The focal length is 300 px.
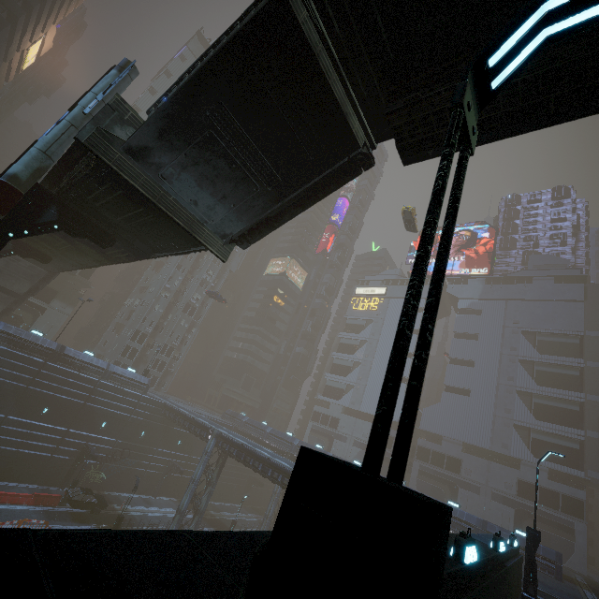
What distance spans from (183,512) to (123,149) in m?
35.9

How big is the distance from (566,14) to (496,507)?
64637 millimetres

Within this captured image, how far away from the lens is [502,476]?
49344 mm

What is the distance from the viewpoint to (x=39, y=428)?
108 feet

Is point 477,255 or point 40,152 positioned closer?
point 40,152

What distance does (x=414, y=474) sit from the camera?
5638 centimetres

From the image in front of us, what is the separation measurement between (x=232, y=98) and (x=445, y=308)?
8134cm

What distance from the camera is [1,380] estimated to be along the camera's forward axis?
3055 centimetres

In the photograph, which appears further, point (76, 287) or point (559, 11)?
point (76, 287)

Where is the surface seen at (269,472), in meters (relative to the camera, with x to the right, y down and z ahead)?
(-2.88, 16.36, 28.38)

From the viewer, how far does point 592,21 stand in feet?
8.08

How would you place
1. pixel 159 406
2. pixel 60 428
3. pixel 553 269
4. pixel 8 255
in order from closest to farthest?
1. pixel 8 255
2. pixel 60 428
3. pixel 159 406
4. pixel 553 269

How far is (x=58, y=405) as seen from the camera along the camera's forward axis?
112 ft

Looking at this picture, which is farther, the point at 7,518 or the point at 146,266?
the point at 146,266

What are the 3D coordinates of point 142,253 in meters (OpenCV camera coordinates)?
(-8.00, -2.36, 15.28)

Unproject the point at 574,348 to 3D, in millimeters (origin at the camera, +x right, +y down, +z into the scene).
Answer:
(48812, 8731, 53219)

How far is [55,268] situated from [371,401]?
61959 mm

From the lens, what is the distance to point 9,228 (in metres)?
11.7

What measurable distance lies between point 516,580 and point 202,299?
59.9 metres

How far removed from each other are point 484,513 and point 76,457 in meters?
59.7

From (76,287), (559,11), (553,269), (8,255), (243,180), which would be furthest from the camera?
(553,269)

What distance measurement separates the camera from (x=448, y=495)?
170 ft

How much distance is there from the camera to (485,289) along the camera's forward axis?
6694 centimetres
